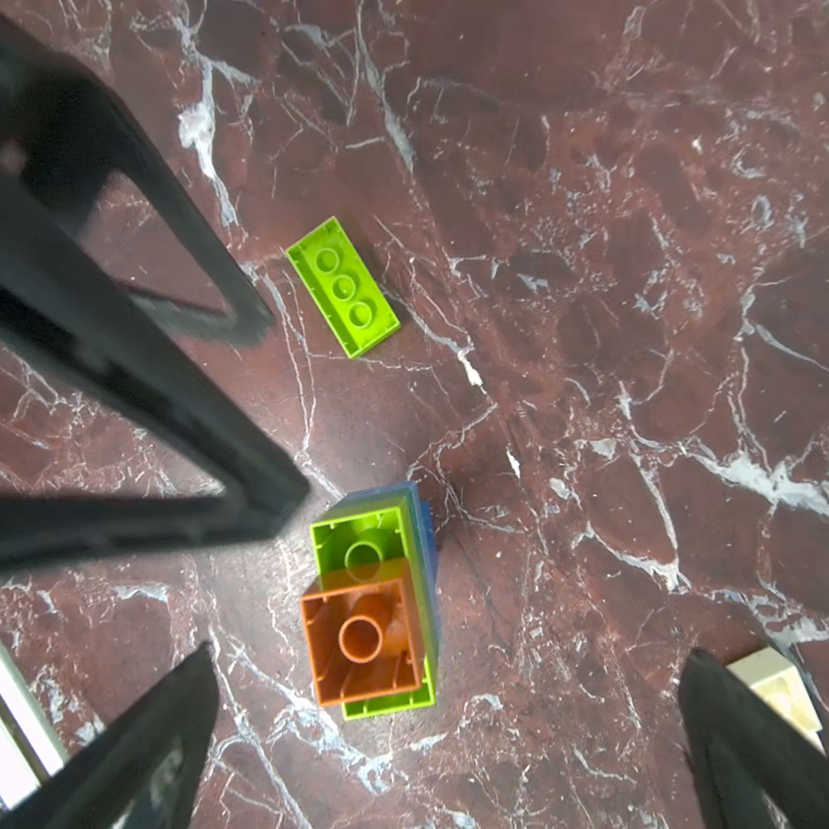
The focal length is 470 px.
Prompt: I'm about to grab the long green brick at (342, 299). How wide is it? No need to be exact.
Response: around 3 centimeters

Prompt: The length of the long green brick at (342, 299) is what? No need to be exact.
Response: around 7 centimeters

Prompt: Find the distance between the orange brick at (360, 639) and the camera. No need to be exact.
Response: around 14 centimeters

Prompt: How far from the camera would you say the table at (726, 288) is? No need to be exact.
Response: around 25 centimeters

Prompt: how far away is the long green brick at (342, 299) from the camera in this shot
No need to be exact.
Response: around 25 centimeters

